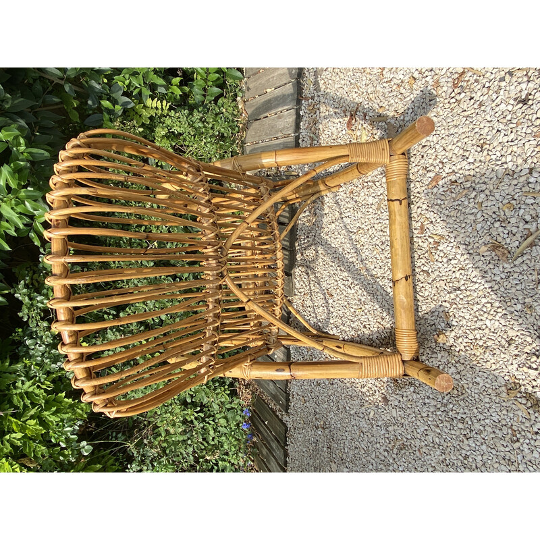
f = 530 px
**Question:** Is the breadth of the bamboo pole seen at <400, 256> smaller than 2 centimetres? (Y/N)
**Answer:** N

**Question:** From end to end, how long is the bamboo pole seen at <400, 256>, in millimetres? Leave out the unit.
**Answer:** 420

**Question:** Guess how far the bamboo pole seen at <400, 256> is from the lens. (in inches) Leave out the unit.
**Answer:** 43.5

